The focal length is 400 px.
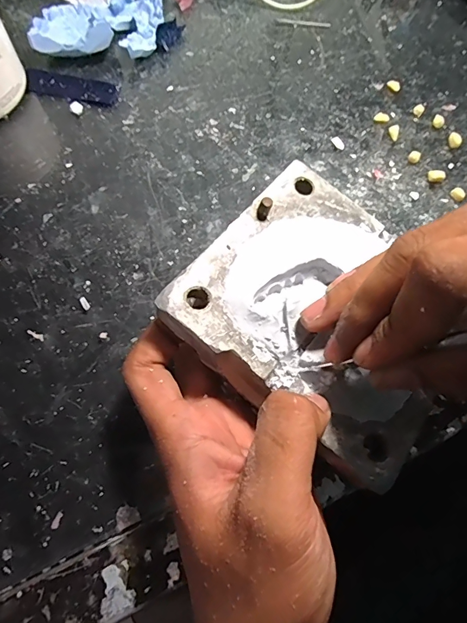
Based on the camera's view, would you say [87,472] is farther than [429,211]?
No

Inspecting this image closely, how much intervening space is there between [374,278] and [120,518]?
164 mm

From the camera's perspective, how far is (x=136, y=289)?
0.244 meters

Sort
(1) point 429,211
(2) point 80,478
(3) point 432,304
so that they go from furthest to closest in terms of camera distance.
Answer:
(1) point 429,211 → (2) point 80,478 → (3) point 432,304

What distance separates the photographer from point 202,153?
11.38 inches

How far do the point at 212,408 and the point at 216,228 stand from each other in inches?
5.08

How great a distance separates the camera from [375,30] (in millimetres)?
352

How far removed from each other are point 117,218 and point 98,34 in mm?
161

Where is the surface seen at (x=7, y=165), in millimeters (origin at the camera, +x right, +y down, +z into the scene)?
(-159, -102, 280)

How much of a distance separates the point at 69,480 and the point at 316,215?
184mm

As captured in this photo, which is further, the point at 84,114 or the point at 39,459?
the point at 84,114

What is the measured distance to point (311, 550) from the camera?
0.412ft

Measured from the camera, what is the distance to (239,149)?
0.292 m

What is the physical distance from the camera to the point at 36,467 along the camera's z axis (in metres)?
0.202

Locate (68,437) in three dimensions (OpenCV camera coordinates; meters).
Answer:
(-0.086, 0.066, 0.207)

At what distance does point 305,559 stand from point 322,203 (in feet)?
0.528

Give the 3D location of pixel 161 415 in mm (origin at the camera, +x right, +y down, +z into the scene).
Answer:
(-30, 43, 163)

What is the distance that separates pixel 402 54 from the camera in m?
0.339

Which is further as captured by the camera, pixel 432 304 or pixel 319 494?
pixel 319 494

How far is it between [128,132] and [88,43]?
8.4cm

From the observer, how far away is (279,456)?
0.431 feet

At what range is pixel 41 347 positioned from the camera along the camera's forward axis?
22.6cm

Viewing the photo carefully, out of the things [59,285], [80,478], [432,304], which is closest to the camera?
[432,304]
